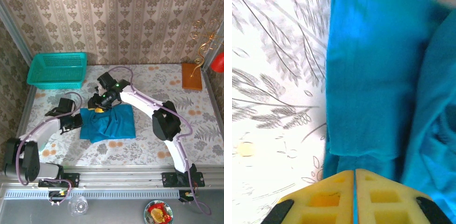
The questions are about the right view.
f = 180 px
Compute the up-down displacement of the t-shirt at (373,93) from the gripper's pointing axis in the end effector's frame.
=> You need 2.9 cm up.
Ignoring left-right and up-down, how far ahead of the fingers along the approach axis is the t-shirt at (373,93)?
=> The t-shirt at (373,93) is 4.8 cm ahead.
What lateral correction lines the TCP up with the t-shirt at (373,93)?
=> 1.3 cm right to line up with the t-shirt at (373,93).
